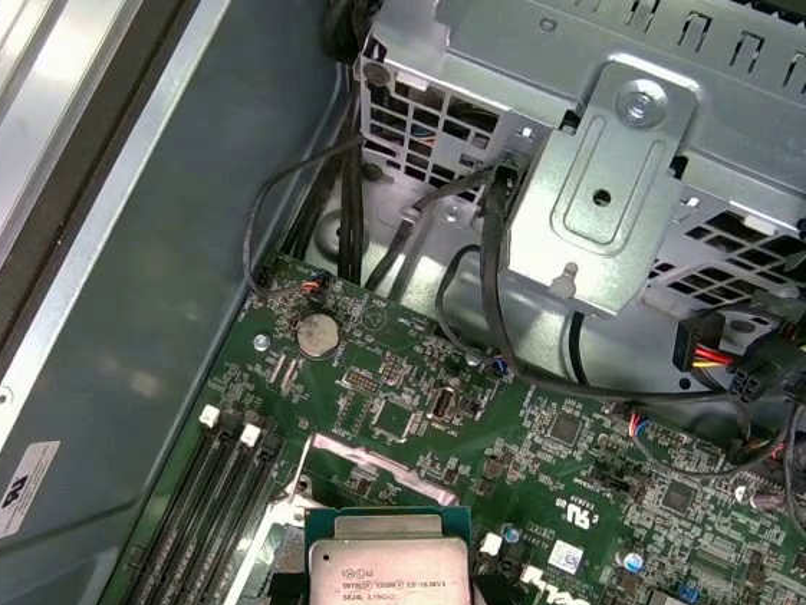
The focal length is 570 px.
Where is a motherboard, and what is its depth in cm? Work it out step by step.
Position in the image: (332, 380)
Edges: (170, 457), (774, 484)
Size in pixels = √((774 - 170)² + (484 - 457)²) = 605 px
Real size ≈ 27.7 cm
Depth = focal length · real size / size in pixels = 570 · 27.7 / 605 = 26.1 cm
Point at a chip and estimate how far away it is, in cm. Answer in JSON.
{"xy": [680, 495], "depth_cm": 25.7}
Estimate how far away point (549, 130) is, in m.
0.20
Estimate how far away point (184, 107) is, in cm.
14.6
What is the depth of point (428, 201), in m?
0.28
